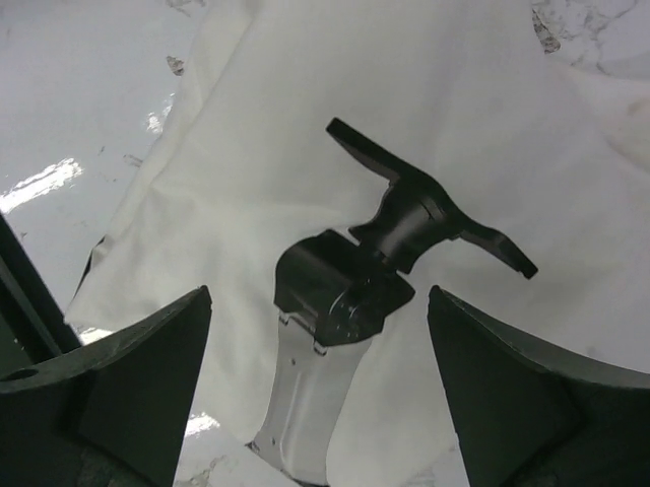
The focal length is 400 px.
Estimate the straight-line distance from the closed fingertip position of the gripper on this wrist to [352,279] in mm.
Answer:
34

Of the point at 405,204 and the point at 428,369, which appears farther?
the point at 428,369

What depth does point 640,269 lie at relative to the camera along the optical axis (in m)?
0.196

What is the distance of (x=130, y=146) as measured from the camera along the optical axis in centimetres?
21.0

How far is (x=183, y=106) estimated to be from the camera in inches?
7.88

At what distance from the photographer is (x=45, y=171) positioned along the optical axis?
22.1 cm

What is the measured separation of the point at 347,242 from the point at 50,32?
0.603ft

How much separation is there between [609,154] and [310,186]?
14.0cm

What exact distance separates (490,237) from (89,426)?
15.6 cm

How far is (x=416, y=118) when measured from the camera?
0.158 m

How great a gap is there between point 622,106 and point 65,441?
23.0 centimetres

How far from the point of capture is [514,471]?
84 mm

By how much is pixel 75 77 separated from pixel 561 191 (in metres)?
0.250

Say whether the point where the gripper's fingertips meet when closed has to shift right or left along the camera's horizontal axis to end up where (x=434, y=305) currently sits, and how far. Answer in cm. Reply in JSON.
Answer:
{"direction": "right", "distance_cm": 4.2}

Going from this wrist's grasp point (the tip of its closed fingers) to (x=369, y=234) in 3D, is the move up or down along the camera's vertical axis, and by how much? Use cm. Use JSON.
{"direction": "up", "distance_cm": 2.5}

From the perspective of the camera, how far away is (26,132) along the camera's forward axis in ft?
0.706

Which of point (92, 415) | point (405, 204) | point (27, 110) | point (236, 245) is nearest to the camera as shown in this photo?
point (92, 415)

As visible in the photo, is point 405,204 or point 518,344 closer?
point 518,344

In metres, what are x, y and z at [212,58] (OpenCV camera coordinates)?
(-0.051, -0.085, 0.181)

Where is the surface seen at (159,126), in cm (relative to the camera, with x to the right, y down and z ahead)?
(-8.5, -6.2, 20.6)

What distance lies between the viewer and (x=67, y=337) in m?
0.253

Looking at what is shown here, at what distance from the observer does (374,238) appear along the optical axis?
0.576 feet

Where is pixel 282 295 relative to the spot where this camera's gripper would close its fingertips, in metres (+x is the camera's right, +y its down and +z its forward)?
(-0.017, 0.004, 0.040)

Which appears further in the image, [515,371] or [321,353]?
[321,353]

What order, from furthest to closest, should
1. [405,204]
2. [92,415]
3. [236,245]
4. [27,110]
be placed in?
[27,110]
[236,245]
[405,204]
[92,415]

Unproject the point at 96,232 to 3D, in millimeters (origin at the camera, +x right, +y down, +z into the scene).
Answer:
(-131, -7, 228)

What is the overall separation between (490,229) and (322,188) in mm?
75
